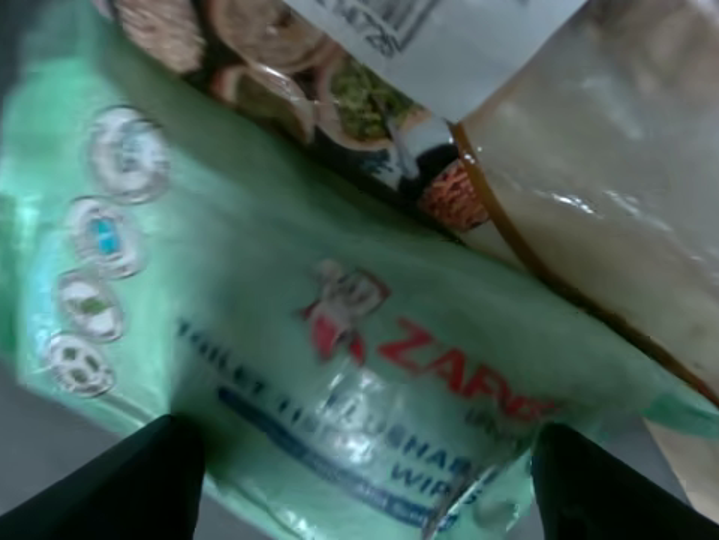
How far is the spot at pixel column 62, row 380 from where the picture was taken? I need it in mm. Return JSON.
Answer: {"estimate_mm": 93}
How much distance lies between the green wipes pack at column 258, row 345 and the spot at pixel column 676, row 414, point to point? I need it in mm. Return JSON.
Answer: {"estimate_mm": 74}
The spot at pixel column 450, row 480 is less than 50 mm from camera, true? Return JSON.
Answer: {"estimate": false}
Based on this photo, what's the distance between the spot at pixel column 364, row 492 and the spot at pixel column 62, row 380? I need it in mm. Return JSON.
Answer: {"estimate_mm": 61}
how far the spot at pixel column 556, row 375 from the spot at pixel column 450, row 480
I need it in mm. Return JSON.
Answer: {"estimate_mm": 25}
